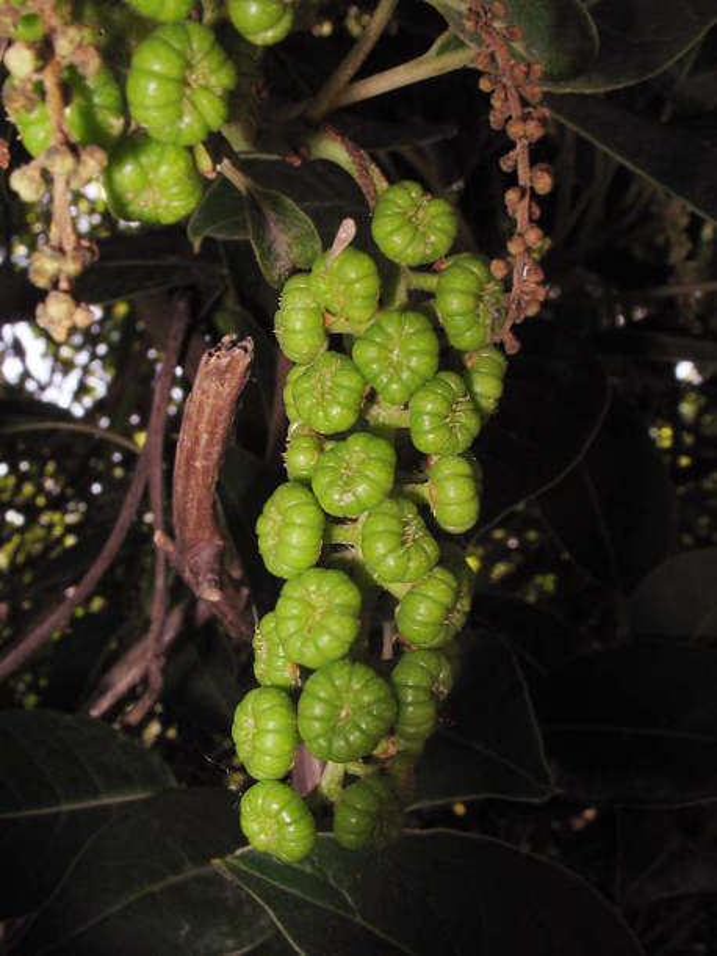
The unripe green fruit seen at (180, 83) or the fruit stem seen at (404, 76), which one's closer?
Between the fruit stem seen at (404, 76) and the unripe green fruit seen at (180, 83), the one closer to the camera is the unripe green fruit.
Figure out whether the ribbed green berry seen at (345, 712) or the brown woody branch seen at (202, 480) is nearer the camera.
Of the brown woody branch seen at (202, 480) and the ribbed green berry seen at (345, 712), nearest the camera position is the ribbed green berry.
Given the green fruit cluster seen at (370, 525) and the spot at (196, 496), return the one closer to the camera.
Between the spot at (196, 496) and the green fruit cluster seen at (370, 525), the nearer to the camera turns out to be the green fruit cluster seen at (370, 525).
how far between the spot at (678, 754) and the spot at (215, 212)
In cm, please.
A string stretched from the spot at (678, 754) to the spot at (215, 212) would measure 12.6 cm.
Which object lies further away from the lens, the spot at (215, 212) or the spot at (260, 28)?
Comparing the spot at (215, 212) with the spot at (260, 28), the object at greater depth is the spot at (215, 212).
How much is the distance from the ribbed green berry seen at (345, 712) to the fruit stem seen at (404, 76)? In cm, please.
Measured point to point, the ribbed green berry seen at (345, 712) and the fruit stem seen at (404, 76) are 8.2 cm apart.
